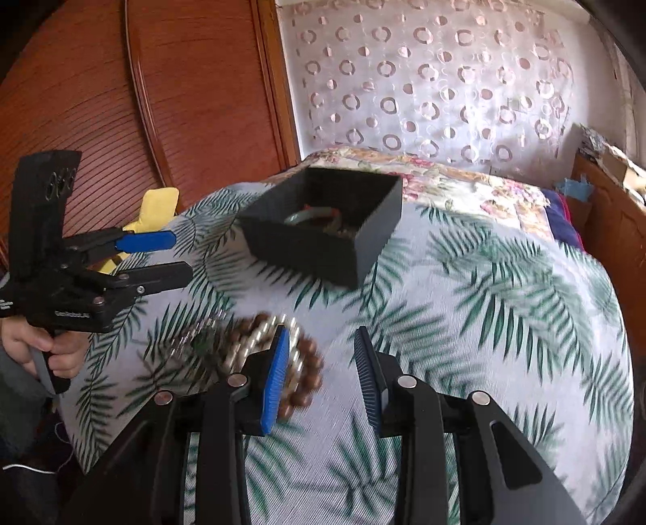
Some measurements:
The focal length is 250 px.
- distant one of the spot at <331, 60>, the spot at <228, 424>: The spot at <331, 60>.
- depth order the spot at <335, 73> vs the spot at <402, 165> - farther: The spot at <335, 73>.
- depth of the spot at <200, 114>: 2.6 feet.
- true distance the spot at <402, 165> to the spot at <200, 114>: 3.3 feet.
- camera-to-spot at <419, 85> distance: 4.5 feet.
- range the spot at <486, 169> to the spot at <331, 60>: 5.1 feet.
- lens-to-spot at <486, 169> distance: 5.0 feet.
